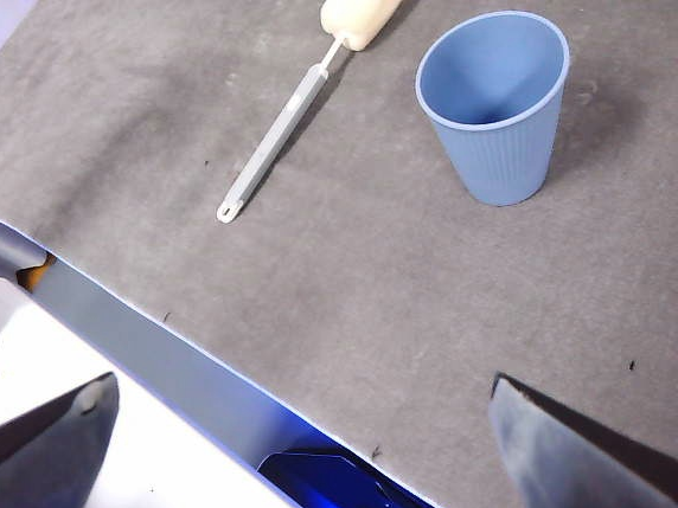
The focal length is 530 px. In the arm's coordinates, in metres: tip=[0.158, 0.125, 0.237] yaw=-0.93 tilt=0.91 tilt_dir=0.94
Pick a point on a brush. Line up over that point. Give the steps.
Brush: pixel (281, 124)
Spot straight below the gripper: (440, 493)
Gap right in the image: about -0.107 m
Gap up in the image: about 0.320 m
Image right, in the arm's axes = (cos(yaw), sin(yaw)) = (cos(-0.93), sin(-0.93)) = (0.598, -0.802)
Image up, in the arm's axes = (-sin(yaw), cos(yaw)) = (0.802, 0.598)
Move = gap right * image right + gap up * image up = -0.107 * (0.598, -0.802) + 0.320 * (0.802, 0.598) = (0.193, 0.277) m
New position = tip + move = (0.158, 0.125) + (0.193, 0.277) = (0.351, 0.402) m
Length of the move = sqrt(0.193^2 + 0.277^2) = 0.338 m
Lined up before moving (within 0.02 m)? 0.338 >= 0.02, so no
